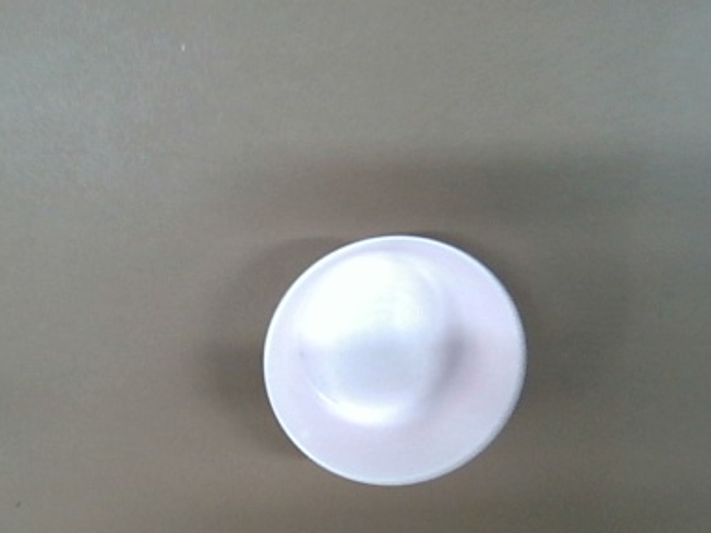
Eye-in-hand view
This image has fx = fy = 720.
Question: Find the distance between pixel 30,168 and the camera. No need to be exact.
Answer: 34 centimeters

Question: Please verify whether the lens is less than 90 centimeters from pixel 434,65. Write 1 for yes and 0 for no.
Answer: 1

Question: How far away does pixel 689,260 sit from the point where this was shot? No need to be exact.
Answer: 38 centimeters

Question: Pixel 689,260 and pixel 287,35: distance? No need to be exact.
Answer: 23 centimeters

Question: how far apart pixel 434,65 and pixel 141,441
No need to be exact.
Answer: 24 centimeters

